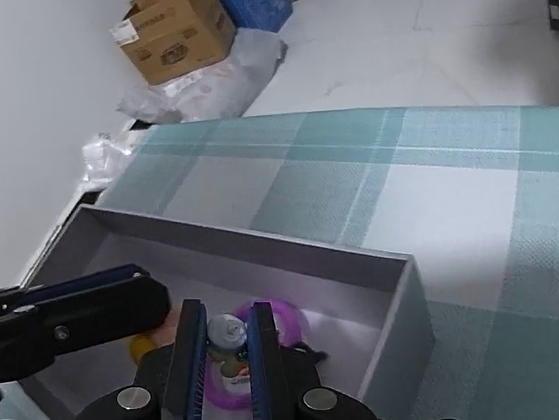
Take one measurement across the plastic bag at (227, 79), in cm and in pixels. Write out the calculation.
True size ≈ 43.4 cm
Edge pixels: (151, 122), (285, 47)
Size in the image = sqrt((285 - 151)^2 + (122 - 47)^2) = 154 px
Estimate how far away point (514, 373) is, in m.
0.12
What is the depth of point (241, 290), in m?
0.20
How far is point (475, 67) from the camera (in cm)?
79.2
